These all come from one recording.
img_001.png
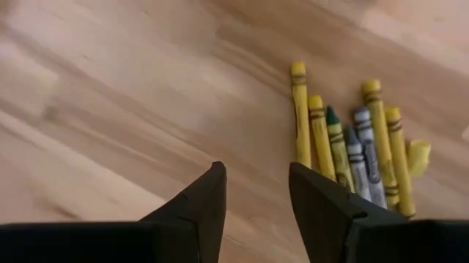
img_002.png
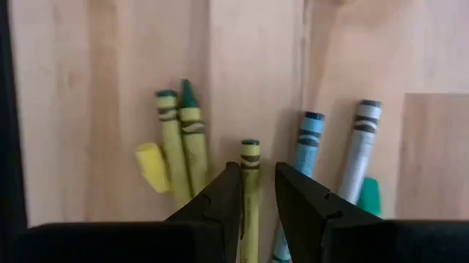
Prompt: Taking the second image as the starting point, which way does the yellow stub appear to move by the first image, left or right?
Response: Right

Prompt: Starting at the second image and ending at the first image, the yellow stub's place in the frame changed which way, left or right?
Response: Right

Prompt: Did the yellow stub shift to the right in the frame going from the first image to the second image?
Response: No

